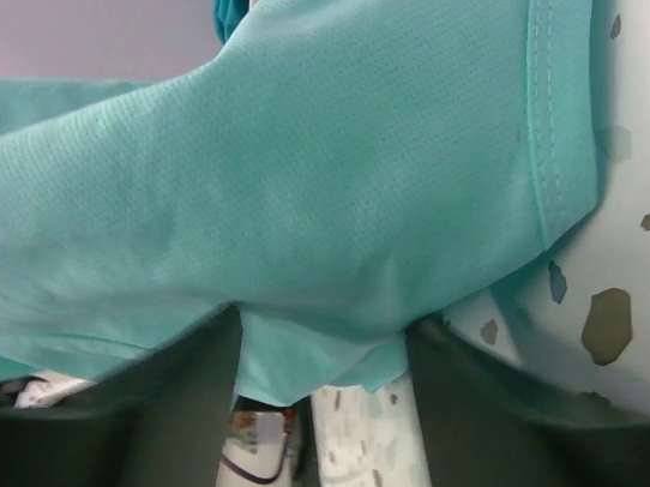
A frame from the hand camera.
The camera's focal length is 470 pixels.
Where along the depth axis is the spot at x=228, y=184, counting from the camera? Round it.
Along the camera's viewing axis, the spot at x=228, y=184 is 11 cm out.

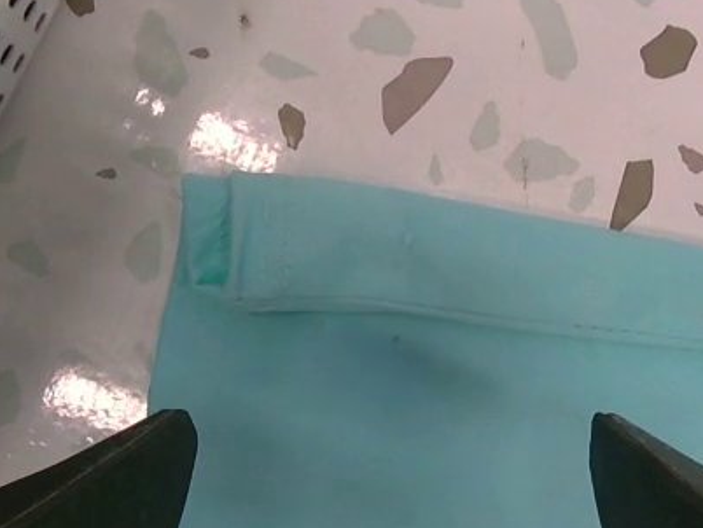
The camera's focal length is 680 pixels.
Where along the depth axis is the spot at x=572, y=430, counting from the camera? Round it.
Along the camera's viewing axis, the spot at x=572, y=430 is 20 cm out.

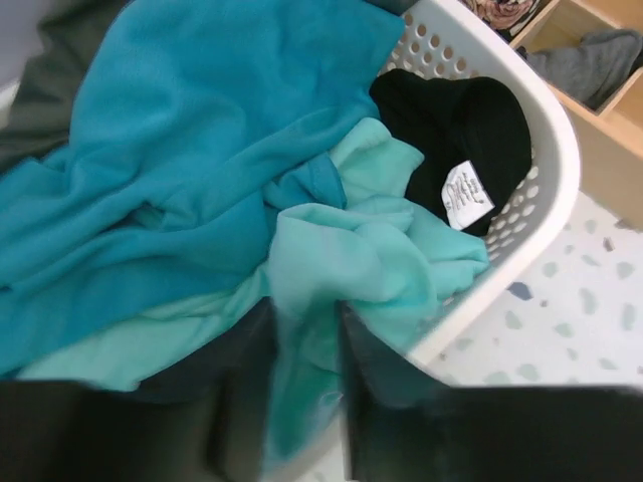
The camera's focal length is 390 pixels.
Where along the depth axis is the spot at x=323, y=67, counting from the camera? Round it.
Along the camera's viewing axis, the spot at x=323, y=67 is 22 cm out.

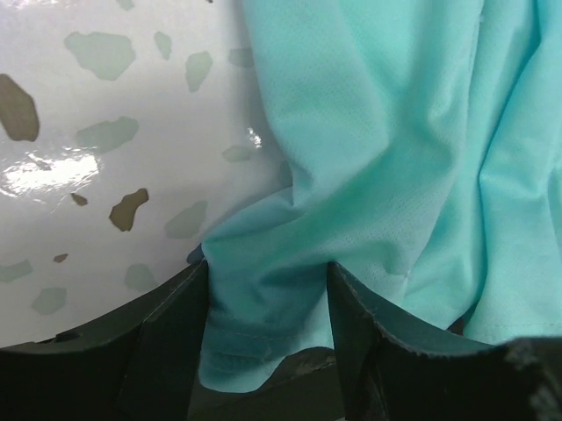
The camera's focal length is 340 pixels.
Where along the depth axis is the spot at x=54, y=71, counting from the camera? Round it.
Along the camera's viewing axis, the spot at x=54, y=71 is 11 cm out.

